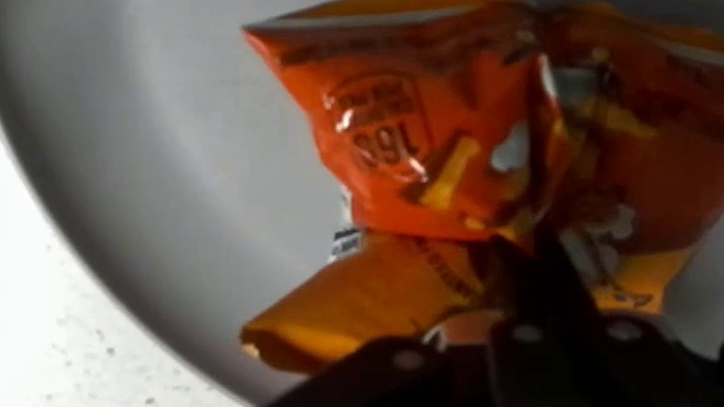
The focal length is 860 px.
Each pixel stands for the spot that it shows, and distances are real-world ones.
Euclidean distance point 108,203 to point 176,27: 49 mm
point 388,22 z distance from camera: 159 mm
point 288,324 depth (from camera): 157 mm
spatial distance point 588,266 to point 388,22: 59 mm
